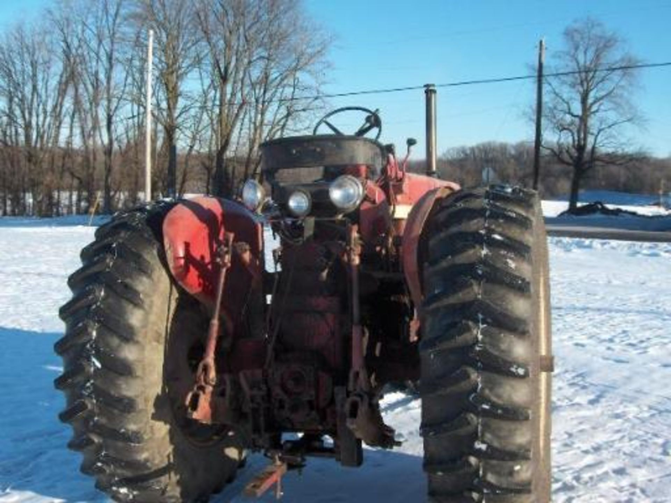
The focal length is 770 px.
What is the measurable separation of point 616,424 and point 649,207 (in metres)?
56.0

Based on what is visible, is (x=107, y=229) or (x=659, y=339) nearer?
(x=107, y=229)

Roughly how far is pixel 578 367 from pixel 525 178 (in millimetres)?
46050

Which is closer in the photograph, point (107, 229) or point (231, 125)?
point (107, 229)

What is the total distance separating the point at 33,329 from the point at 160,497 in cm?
653

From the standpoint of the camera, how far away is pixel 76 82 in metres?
51.3

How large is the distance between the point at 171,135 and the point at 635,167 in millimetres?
33846

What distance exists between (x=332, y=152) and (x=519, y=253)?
4.15 feet

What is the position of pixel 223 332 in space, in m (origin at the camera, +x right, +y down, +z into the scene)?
(-0.58, 0.42, 3.96)

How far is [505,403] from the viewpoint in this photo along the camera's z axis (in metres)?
2.68

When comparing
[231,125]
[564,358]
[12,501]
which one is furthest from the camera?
[231,125]

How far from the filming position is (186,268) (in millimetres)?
3613

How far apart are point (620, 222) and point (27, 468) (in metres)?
35.5

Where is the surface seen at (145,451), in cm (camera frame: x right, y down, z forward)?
(-84, 88, 341)

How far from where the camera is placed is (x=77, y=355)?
3.37m

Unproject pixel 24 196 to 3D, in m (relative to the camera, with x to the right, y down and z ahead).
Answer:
(-22.58, -4.03, 56.22)

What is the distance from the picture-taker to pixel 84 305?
3.42m

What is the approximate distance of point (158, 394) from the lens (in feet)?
11.5

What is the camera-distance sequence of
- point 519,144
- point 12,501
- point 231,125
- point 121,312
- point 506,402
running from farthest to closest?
point 519,144 → point 231,125 → point 12,501 → point 121,312 → point 506,402

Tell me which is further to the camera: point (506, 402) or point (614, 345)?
point (614, 345)

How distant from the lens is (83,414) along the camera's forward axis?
333 centimetres

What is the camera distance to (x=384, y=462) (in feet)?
15.5

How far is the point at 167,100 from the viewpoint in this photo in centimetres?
4434
